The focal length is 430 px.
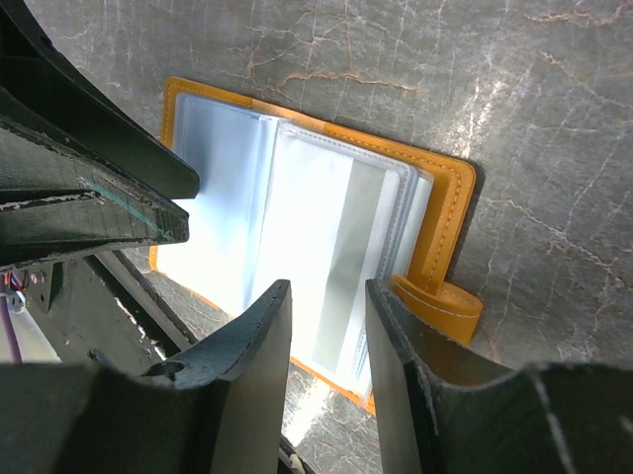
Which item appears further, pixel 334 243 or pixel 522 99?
pixel 334 243

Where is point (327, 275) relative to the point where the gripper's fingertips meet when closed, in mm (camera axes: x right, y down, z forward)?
(0, -3, 15)

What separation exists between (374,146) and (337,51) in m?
0.04

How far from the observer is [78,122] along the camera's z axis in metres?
0.18

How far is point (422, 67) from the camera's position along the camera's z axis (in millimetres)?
137

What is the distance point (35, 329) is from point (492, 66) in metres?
0.43

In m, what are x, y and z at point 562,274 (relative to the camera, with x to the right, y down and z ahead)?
(0.072, 0.011, 0.122)

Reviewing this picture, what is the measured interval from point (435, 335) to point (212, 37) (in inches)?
6.61

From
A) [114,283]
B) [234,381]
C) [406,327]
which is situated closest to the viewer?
[234,381]

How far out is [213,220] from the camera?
203 mm

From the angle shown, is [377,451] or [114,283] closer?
[377,451]

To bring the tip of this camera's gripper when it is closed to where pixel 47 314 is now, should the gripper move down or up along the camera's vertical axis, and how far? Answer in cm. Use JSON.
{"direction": "down", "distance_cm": 4.7}

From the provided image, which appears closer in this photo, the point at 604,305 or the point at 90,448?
the point at 90,448

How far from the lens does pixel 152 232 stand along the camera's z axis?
165 millimetres

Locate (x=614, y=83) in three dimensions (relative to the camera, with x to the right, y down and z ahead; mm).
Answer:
(77, -40, 107)

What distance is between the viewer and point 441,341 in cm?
8.9

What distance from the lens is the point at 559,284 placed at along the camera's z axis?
123mm

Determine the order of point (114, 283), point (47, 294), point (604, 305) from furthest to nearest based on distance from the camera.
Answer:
1. point (47, 294)
2. point (114, 283)
3. point (604, 305)

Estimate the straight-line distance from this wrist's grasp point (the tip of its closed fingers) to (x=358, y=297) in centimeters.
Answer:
1.5

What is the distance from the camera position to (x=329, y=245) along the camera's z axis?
0.16 metres

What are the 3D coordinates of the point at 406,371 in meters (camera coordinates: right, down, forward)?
(0.015, 0.022, 0.070)

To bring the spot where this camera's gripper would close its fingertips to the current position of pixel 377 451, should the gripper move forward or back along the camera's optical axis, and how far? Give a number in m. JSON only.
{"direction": "forward", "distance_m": 0.029}

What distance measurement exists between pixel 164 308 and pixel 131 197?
124mm

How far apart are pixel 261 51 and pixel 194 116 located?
1.80 inches

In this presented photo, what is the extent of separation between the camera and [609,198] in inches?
4.40

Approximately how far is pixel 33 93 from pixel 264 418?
0.16m

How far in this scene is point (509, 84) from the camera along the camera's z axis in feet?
0.40
